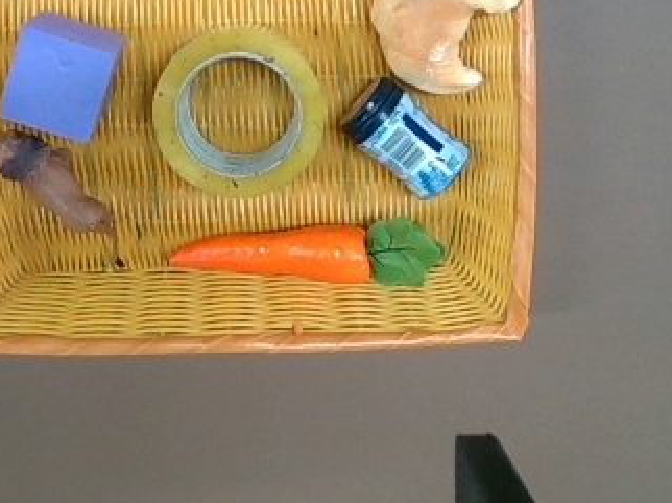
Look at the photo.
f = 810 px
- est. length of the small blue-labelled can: 7.9 cm
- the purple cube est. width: 6.2 cm
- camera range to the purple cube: 50.0 cm
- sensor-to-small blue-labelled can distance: 52.6 cm
